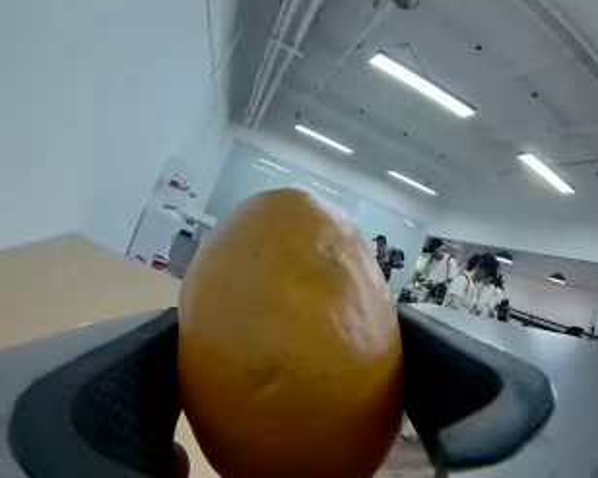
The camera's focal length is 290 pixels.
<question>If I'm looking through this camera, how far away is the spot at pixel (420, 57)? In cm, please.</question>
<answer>280.7 centimetres</answer>
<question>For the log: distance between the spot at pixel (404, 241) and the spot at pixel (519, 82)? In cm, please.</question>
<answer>380.3 centimetres</answer>
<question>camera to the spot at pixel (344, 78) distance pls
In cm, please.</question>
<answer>394.3 centimetres</answer>
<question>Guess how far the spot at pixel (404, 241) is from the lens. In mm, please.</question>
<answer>5871 millimetres</answer>
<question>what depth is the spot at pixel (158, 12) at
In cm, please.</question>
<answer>80.3 centimetres</answer>
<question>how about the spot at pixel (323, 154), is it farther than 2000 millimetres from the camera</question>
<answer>Yes</answer>
